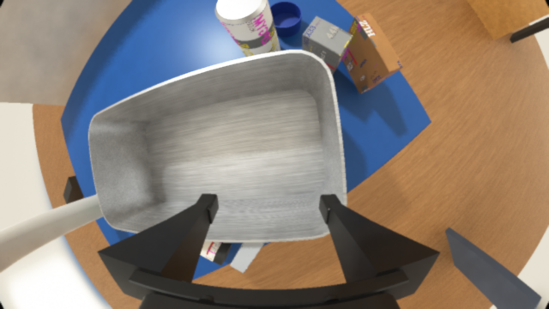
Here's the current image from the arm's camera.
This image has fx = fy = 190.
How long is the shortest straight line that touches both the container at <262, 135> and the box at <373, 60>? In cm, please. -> ~6.5 centimetres
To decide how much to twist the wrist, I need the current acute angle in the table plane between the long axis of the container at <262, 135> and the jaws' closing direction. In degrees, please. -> ~8°
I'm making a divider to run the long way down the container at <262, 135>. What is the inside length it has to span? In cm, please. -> ~31.3 centimetres
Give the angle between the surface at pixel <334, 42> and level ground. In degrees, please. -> ~0°
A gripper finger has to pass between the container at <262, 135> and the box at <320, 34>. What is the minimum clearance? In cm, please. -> ~2.6 centimetres
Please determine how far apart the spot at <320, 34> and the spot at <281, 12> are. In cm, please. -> ~14.7 centimetres
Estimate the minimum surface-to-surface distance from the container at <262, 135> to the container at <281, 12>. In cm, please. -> ~8.6 centimetres
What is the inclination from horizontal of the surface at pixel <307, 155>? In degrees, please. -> ~0°
